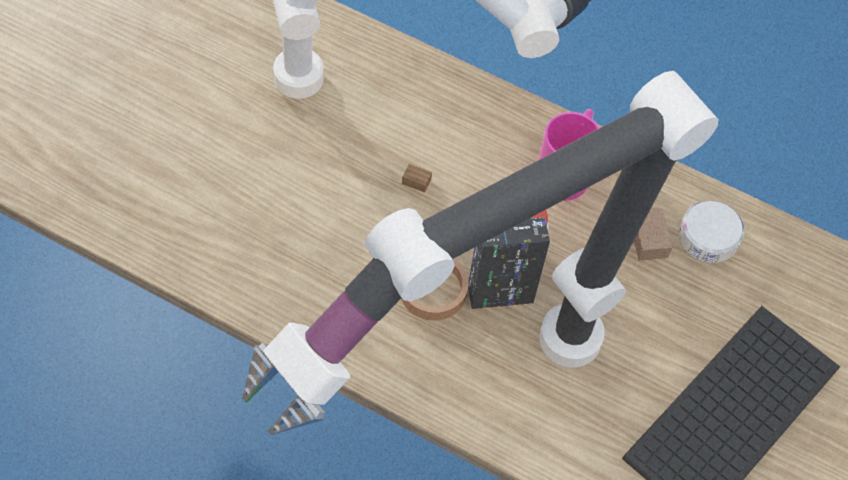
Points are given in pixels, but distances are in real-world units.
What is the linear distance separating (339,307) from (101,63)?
2.705 feet

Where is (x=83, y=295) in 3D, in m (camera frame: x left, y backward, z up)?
(0.710, -2.903, -0.116)

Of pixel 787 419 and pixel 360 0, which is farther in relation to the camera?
pixel 360 0

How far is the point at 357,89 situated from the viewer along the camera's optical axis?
6.689ft

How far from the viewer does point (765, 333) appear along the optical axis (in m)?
1.856

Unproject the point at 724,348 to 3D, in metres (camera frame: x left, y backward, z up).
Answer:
(-0.398, -1.845, -0.144)

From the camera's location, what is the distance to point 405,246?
4.459 ft

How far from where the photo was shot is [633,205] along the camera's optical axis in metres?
1.538

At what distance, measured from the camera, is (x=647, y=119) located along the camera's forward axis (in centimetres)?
141.8

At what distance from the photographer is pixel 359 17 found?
210.5cm

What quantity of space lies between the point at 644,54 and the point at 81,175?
67.81 inches

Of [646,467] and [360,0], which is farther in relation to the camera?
[360,0]

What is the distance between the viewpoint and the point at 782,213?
197.2cm

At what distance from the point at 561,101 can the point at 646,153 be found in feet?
5.932

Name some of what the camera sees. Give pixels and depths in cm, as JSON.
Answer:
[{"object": "keyboard", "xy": [734, 405], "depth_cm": 180.1}, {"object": "block", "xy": [416, 178], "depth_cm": 194.4}]

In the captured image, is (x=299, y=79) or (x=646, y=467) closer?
(x=646, y=467)

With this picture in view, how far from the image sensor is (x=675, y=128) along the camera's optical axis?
4.631 ft

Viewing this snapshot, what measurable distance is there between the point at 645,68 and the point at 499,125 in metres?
1.344
